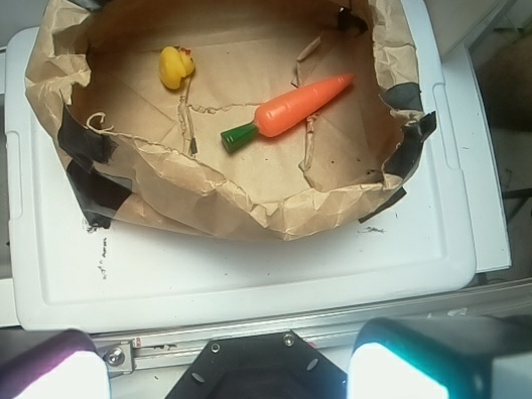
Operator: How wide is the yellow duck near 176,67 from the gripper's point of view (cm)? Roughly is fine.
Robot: 3 centimeters.
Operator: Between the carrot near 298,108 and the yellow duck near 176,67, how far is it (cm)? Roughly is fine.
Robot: 11 centimeters.
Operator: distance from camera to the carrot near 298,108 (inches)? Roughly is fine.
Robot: 11 inches.
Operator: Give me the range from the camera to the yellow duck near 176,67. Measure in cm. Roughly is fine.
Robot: 27 centimeters.
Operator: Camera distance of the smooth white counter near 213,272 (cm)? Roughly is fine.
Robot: 28 centimeters.
